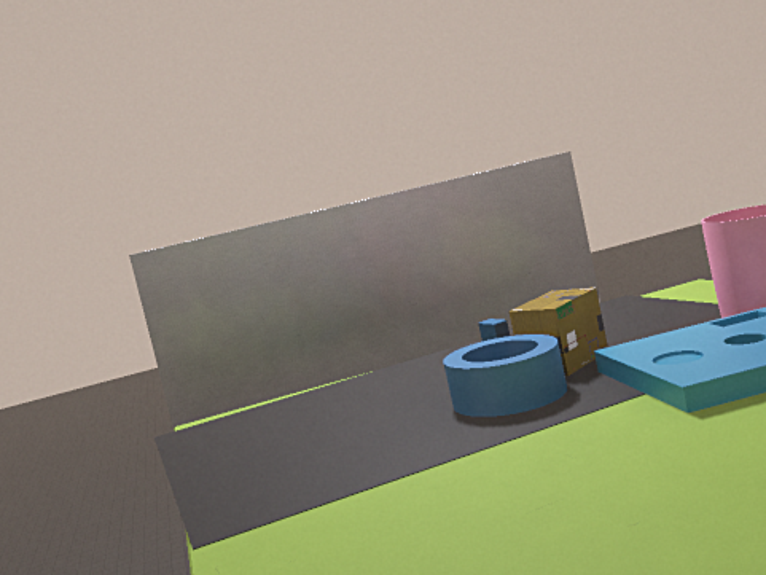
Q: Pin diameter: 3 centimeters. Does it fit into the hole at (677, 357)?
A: yes
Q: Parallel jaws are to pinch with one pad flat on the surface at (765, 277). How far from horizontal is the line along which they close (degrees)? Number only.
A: 1
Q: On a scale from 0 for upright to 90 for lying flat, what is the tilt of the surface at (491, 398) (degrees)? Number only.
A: 0
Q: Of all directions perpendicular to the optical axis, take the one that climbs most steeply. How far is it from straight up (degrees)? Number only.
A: 7
